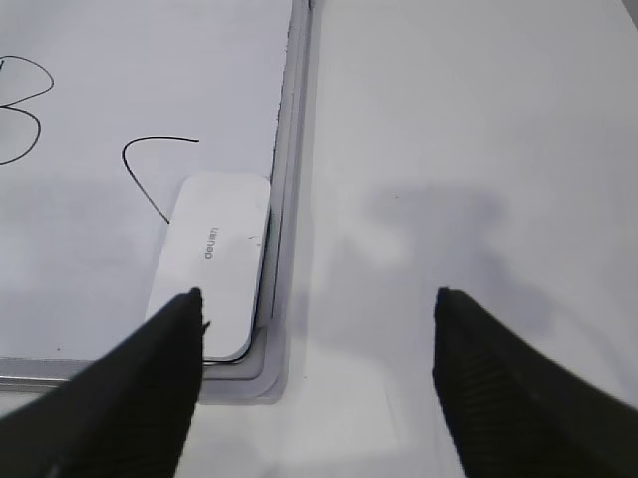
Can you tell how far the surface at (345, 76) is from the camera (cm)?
Roughly 46.0 centimeters.
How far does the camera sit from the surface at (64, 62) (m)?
Roughly 0.454 meters.
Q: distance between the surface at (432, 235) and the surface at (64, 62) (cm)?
Roughly 36.7 centimeters.
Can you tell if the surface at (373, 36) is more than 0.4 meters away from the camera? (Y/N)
Y.
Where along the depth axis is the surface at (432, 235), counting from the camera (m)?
Roughly 0.361 meters.
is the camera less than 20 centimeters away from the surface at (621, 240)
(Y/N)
N.
